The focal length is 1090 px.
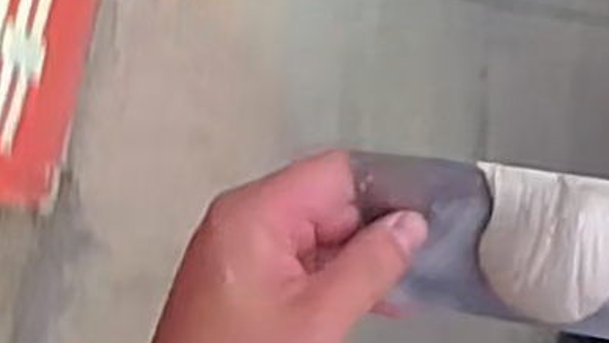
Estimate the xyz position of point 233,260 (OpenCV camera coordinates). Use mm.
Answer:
(-25, 32, 386)

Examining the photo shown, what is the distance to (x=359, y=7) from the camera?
1.646 meters

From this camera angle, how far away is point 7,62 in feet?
4.596

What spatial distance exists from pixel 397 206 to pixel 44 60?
46.41 inches

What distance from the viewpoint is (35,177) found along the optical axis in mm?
1597

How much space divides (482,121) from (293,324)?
121.9cm

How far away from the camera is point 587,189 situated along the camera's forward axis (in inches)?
15.35

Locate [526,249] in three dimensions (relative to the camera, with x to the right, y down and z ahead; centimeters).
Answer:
(7.8, 2.8, 38.9)

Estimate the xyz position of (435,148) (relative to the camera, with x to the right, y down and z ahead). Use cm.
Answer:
(18.7, -3.2, 157.5)

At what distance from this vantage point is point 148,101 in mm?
1649

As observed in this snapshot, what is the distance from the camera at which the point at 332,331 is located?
388 mm

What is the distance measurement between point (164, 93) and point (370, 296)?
128.3 centimetres

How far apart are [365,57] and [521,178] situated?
124.9 cm

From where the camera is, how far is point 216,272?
0.387 metres

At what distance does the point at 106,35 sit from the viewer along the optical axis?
1639 mm

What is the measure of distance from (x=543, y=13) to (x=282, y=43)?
38.1 centimetres

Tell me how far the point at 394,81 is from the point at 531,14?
0.714 feet

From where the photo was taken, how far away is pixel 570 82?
1546 millimetres
